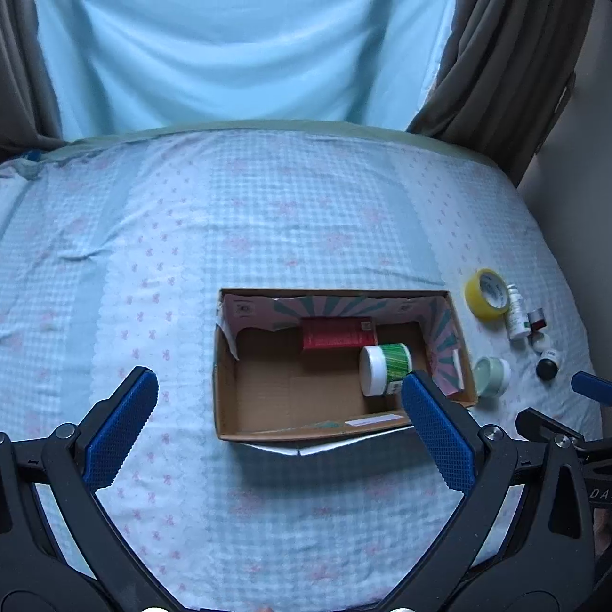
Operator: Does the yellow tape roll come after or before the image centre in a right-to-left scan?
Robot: before
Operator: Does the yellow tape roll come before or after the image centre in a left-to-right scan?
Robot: after
